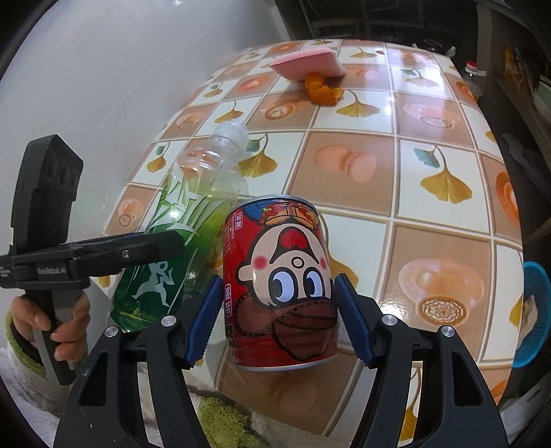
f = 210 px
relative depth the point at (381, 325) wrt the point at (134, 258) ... -2.9 centimeters.
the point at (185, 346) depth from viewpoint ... 6.4 centimeters.
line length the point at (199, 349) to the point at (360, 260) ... 11.4 centimeters.
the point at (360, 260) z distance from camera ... 13.8 centimeters.
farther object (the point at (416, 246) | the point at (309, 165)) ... The point at (309, 165).
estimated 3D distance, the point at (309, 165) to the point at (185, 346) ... 17.4 centimeters.
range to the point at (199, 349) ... 7.1 centimeters.
